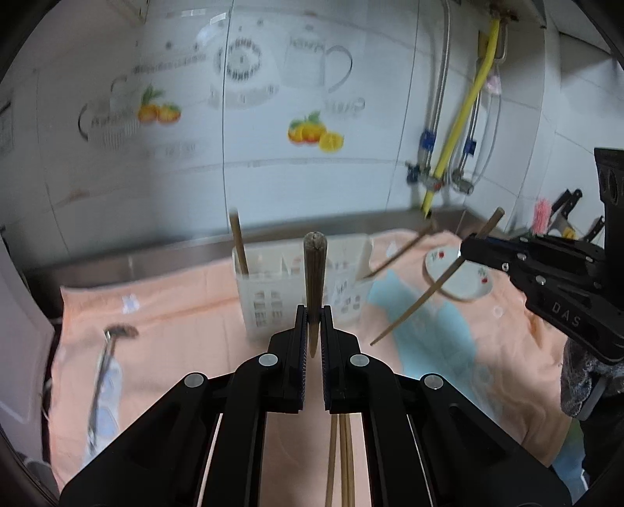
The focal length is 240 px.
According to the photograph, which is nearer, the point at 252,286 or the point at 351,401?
the point at 351,401

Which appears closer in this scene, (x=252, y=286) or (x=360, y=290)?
(x=252, y=286)

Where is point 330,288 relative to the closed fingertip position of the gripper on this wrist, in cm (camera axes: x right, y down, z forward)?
(2.1, 1.2, 17.1)

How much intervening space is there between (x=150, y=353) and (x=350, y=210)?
44.4cm

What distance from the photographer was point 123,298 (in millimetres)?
326

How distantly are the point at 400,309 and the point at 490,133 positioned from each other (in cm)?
53.9

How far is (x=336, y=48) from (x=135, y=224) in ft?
1.38

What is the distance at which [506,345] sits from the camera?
34.0cm

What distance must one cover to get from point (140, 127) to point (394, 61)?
42.2cm

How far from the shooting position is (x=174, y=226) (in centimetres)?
34.2

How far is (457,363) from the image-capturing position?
325 millimetres

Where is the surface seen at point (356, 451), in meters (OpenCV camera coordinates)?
(0.052, 0.247, 0.218)

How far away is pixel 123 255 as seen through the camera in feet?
0.99

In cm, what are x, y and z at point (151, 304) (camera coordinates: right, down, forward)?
(-28.2, 9.1, 34.1)

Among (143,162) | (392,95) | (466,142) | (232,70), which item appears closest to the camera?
(232,70)

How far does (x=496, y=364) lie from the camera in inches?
12.32

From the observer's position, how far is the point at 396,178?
0.47m

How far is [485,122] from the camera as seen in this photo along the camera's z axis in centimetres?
45.8

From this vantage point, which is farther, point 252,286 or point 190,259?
point 190,259

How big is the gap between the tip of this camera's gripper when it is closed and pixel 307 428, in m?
0.22

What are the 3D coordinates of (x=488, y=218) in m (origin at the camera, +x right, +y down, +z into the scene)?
(0.499, -0.097, 0.551)

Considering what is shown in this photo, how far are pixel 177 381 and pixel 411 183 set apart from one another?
576mm

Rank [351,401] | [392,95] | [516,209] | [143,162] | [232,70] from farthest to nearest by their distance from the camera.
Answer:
[516,209], [392,95], [143,162], [232,70], [351,401]

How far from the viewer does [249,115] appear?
0.965 ft

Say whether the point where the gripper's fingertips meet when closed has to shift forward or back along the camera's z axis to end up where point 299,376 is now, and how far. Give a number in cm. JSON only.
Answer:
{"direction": "back", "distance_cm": 6.0}

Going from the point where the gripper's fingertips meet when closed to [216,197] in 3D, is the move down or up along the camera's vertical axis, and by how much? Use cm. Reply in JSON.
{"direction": "up", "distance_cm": 11.9}

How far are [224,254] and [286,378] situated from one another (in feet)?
1.12
